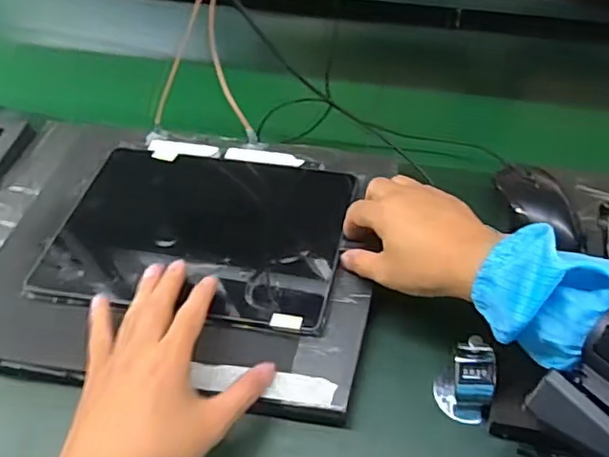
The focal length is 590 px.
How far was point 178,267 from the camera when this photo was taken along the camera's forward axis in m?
0.505

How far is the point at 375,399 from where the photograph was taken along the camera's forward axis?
0.479m

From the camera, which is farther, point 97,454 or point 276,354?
point 276,354

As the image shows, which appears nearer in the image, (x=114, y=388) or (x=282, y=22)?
(x=114, y=388)

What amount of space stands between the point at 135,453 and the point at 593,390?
0.279 metres

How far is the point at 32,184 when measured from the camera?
62.6cm

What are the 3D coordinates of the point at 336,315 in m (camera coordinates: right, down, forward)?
(0.029, 0.070, 0.494)

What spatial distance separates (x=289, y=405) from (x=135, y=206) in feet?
0.792

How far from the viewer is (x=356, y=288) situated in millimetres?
510

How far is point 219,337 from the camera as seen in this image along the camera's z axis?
18.89 inches

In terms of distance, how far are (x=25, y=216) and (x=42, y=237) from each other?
46 mm

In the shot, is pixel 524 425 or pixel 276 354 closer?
pixel 524 425

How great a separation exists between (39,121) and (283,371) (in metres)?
0.400

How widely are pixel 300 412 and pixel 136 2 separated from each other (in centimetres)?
88.4

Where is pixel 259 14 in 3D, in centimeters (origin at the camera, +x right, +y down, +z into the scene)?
(-6.7, -33.6, 90.9)

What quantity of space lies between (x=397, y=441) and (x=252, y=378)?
0.389 feet

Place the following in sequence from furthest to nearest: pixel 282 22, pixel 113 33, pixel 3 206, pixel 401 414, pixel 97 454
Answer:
pixel 113 33
pixel 282 22
pixel 3 206
pixel 401 414
pixel 97 454

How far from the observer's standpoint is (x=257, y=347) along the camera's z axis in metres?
0.479

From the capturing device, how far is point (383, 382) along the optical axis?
0.483m

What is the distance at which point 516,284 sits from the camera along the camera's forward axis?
0.359 m

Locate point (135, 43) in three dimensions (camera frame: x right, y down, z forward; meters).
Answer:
(-0.305, -0.344, 1.109)

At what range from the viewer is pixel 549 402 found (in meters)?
0.350

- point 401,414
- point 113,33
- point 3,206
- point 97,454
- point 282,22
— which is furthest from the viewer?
point 113,33
